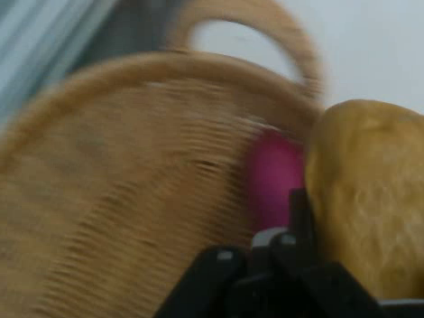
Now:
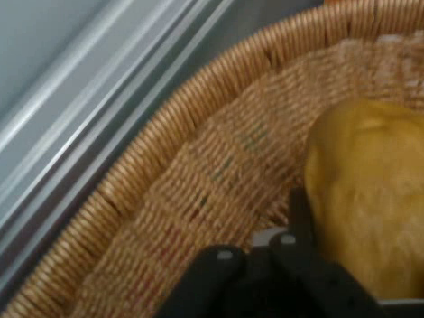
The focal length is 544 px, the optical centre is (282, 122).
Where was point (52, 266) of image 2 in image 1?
out of view
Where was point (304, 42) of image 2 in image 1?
[93, 86]
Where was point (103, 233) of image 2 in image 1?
out of view
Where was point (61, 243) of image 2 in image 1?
out of view
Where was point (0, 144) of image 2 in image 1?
out of view
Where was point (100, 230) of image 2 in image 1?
out of view
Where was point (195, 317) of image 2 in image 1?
on the gripper
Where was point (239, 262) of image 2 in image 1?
on the gripper
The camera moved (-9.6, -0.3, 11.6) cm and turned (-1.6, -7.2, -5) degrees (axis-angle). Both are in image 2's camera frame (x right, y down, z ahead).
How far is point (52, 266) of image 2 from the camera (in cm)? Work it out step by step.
In image 1: out of view, so can't triangulate
Estimated depth: about 25.7 cm
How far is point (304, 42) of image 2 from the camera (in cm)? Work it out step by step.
In image 1: (93, 86)
Lens distortion: small
Corrected for the turn = (93, 86) rotated by (1.6, 7.2, 5) degrees = (171, 59)
Parallax in x = 171 - 304 = -133 px
Pixels from centre = 171 - 282 = -111 px
Depth = (focal length * move right - pixels from centre * move ahead) / parallax = (544 * (-9.6) - (-111) * 11.6) / (-133) = (-5222.4 - (-1287.6)) / (-133) = -3934.8 / (-133) = 29.6 cm
